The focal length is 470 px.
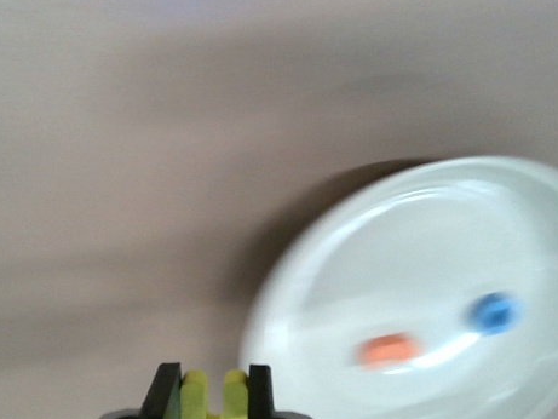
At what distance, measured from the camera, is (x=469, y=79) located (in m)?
0.23

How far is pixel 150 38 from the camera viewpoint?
18.8 centimetres

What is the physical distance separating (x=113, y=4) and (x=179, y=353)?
0.17 metres

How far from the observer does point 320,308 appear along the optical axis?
244mm

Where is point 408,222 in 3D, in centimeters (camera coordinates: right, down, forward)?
(6.4, 0.6, 23.8)

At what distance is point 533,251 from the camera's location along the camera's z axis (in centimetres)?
26.1

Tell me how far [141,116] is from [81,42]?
0.04 meters

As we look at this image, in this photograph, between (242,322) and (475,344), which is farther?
(475,344)

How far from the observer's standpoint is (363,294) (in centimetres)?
24.9

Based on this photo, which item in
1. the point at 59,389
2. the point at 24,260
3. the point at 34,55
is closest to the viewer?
the point at 34,55

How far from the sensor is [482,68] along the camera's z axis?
224 mm

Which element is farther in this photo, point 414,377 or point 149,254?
point 414,377

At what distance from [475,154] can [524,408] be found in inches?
6.49

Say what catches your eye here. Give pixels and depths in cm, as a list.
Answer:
- beige plate (535,233): 25.5 cm

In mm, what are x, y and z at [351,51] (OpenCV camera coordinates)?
(31, -69, 208)

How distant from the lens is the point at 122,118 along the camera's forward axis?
0.20 meters

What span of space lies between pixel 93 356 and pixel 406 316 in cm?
16.9

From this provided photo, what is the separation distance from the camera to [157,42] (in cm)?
19.0
